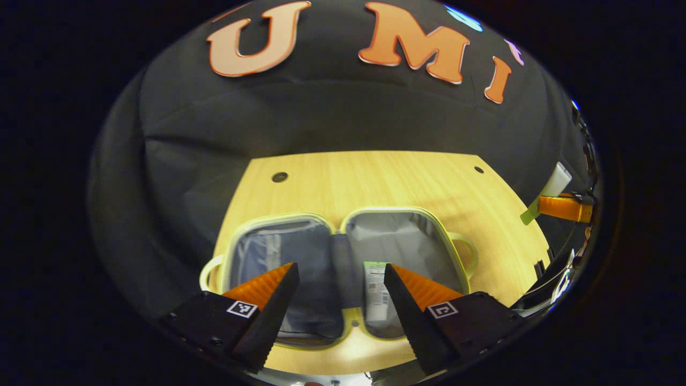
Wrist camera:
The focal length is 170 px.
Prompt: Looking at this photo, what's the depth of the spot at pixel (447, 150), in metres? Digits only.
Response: 0.705

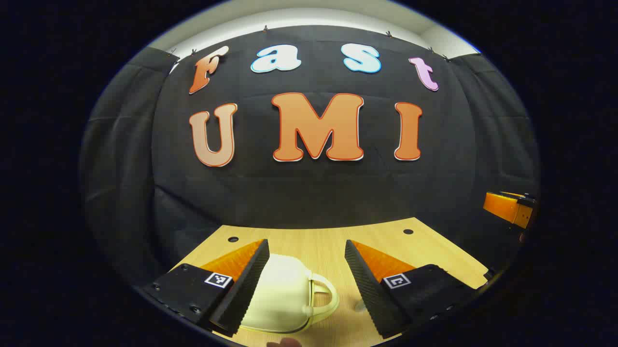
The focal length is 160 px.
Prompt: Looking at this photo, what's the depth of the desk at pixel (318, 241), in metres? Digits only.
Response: 0.643

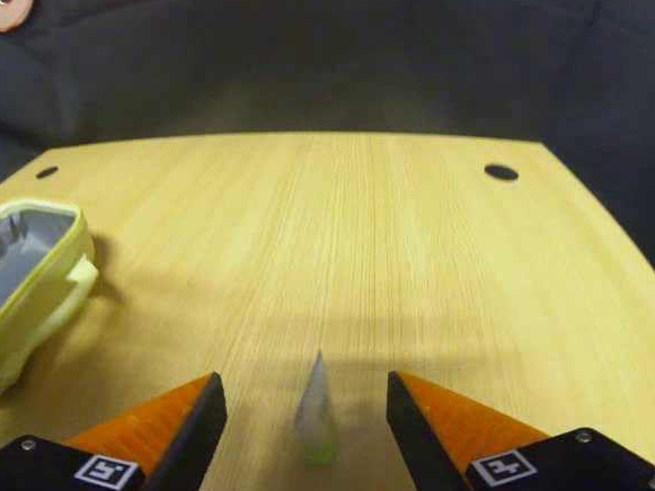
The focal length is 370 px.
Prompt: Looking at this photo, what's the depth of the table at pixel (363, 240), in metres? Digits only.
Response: 0.371

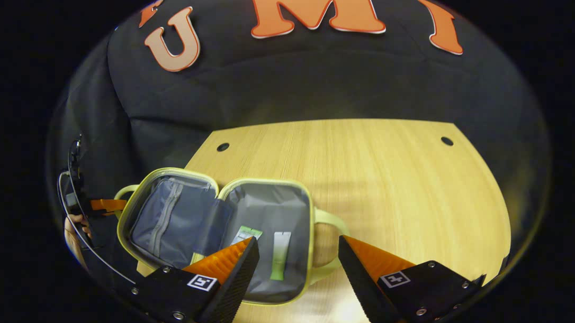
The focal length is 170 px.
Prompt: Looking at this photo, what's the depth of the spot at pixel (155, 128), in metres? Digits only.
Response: 0.516

